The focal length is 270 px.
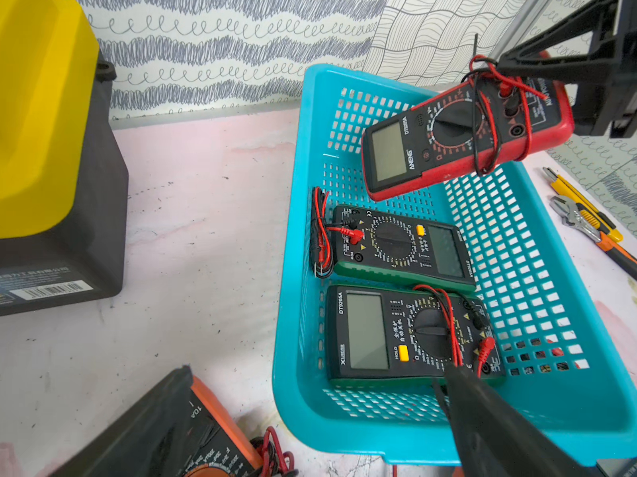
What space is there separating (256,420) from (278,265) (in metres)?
0.133

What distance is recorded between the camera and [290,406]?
0.467ft

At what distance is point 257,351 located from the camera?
249 mm

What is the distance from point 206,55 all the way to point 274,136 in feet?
0.417

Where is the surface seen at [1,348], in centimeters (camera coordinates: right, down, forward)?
(-24.4, 7.9, 20.9)

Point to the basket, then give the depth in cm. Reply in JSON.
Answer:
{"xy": [294, 248], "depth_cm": 18.7}

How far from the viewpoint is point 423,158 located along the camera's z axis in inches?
10.89

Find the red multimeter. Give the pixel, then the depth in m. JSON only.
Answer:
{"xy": [459, 136], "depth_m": 0.259}

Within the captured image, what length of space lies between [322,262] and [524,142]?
207 millimetres

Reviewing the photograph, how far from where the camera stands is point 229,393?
0.750 feet

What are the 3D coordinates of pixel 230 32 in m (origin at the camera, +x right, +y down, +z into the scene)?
(-0.114, -0.249, 0.340)

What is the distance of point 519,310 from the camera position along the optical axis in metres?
0.271

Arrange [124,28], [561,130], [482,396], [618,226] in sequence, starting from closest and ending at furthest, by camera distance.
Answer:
[482,396] → [561,130] → [124,28] → [618,226]

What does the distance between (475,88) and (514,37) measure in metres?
0.536

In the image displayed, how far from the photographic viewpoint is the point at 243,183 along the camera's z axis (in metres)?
0.337

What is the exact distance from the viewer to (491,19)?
542 mm

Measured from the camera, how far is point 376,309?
26.3cm

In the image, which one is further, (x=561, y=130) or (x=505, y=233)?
(x=505, y=233)
